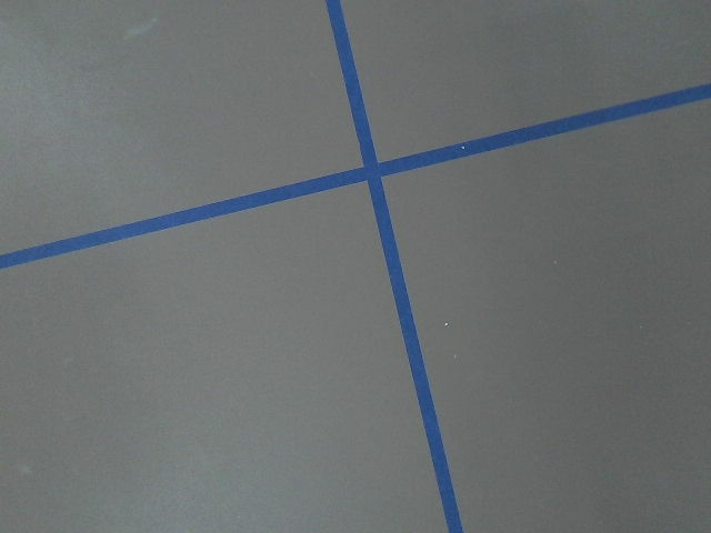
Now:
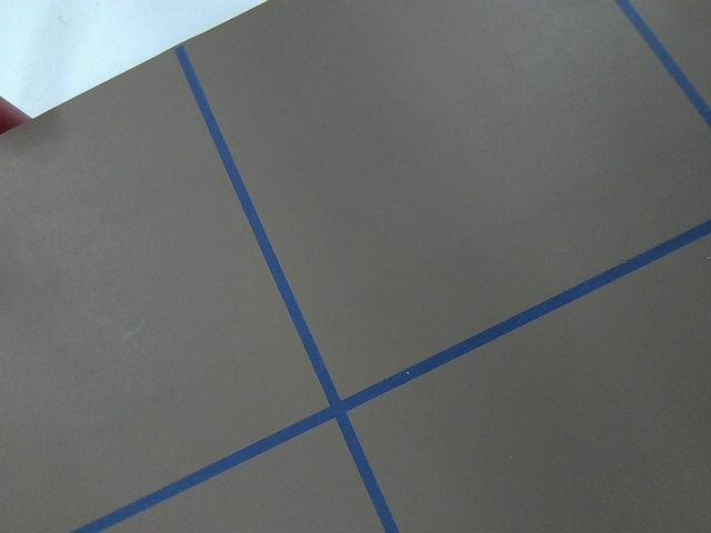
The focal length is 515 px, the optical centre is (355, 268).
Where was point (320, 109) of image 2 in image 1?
out of view
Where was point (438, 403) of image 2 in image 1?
[489, 188]
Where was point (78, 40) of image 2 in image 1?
out of view
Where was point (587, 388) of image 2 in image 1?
[661, 206]
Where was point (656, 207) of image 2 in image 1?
out of view
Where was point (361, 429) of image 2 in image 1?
[395, 199]
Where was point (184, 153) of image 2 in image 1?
out of view
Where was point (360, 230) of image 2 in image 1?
out of view
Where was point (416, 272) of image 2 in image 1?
[502, 30]
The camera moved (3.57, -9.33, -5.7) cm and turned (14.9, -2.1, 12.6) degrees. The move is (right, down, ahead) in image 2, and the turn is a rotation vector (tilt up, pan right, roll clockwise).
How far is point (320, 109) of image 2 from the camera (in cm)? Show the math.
Same point in image 1: out of view, so can't triangulate
Depth ≈ 49.4 cm
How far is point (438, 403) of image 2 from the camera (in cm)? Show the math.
Same point in image 1: (489, 188)
Lens distortion: small
Without the rotation = (489, 188) rotated by (-14.9, 2.1, -12.6) degrees = (501, 292)
Disparity in y = 292 − 403 = -111 px
Pixels from centre = 292 − 268 = 24 px
Depth = (focal length × move down − pixels from centre × move ahead) / disparity = (515 × (-9.33) − 24 × (-5.7)) / (-111) = (-4804.95 − (-136.8)) / (-111) = -4668.15 / (-111) = 42.1 cm
